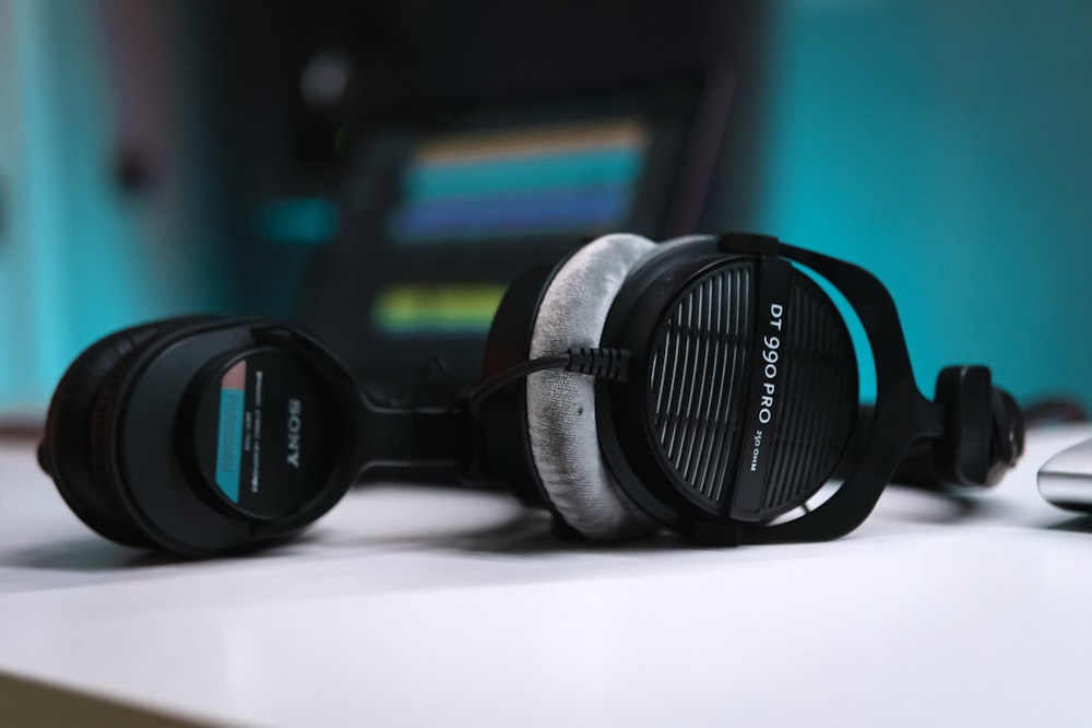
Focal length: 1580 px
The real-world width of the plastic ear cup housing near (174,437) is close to 3 in.
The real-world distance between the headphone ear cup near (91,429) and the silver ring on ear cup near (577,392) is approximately 6 in.
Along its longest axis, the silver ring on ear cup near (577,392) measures 4 in.
